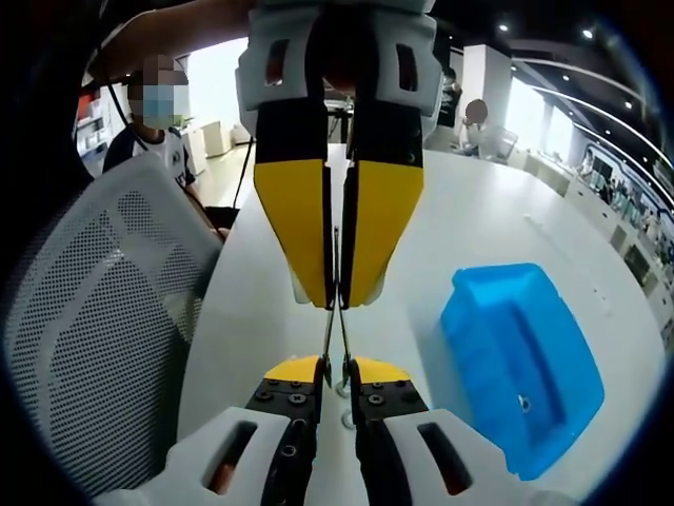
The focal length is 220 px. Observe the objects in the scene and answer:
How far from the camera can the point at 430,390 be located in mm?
134

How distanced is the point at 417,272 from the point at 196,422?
0.248m

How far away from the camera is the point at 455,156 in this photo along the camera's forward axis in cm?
67.4

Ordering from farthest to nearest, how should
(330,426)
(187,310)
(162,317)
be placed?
(187,310) → (162,317) → (330,426)

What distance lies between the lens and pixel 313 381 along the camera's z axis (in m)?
0.079

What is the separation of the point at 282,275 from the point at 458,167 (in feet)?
2.021

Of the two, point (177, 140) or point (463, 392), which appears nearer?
point (463, 392)

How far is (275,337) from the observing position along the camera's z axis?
0.549 ft

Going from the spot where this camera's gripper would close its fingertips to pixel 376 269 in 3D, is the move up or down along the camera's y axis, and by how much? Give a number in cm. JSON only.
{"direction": "up", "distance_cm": 5.8}

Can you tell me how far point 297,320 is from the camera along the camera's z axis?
181 mm

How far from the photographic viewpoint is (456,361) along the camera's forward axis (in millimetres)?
148

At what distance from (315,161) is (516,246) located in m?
0.360

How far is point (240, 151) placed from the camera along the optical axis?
337.6 centimetres

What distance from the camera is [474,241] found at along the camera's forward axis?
0.275 metres

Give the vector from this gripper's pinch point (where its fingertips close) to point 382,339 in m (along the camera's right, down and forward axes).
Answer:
(0.030, 0.005, 0.043)

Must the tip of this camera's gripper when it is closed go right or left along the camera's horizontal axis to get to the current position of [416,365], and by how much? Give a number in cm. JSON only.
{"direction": "right", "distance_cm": 5.5}

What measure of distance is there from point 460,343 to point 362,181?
149mm

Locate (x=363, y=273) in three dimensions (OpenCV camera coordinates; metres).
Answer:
(0.007, 0.005, 0.069)

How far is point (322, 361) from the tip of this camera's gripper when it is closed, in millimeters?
33

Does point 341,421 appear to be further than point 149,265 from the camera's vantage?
No

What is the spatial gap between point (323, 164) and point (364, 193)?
14mm

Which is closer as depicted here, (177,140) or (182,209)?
(182,209)

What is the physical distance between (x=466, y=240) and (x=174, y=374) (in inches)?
14.89

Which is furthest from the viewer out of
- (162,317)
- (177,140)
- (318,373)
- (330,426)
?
(177,140)

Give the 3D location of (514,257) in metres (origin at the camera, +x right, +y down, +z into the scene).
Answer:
(0.253, 0.000, 0.252)

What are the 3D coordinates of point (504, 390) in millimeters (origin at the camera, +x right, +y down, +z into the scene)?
(99, 80, 88)

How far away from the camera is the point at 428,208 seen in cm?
34.0
